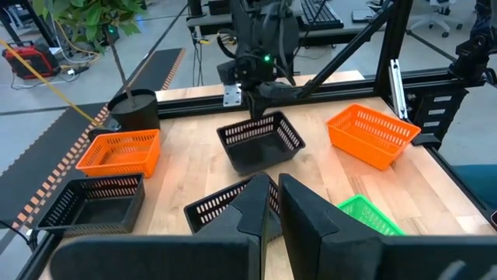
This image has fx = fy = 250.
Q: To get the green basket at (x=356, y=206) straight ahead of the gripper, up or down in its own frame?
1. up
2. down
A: 2
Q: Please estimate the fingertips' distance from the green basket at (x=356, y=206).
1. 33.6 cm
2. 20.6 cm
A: 1
